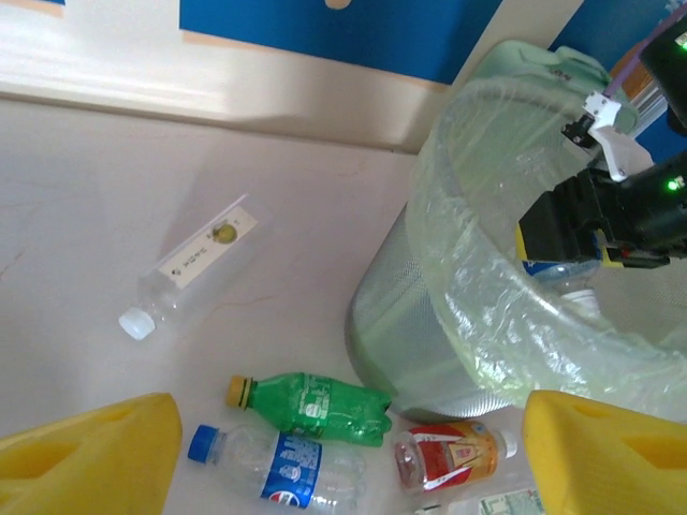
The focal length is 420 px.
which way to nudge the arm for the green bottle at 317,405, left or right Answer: Left.
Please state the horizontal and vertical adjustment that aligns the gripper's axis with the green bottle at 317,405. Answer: Left 0.028 m; down 0.223 m.
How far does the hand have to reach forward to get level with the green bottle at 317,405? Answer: 0.225 m.
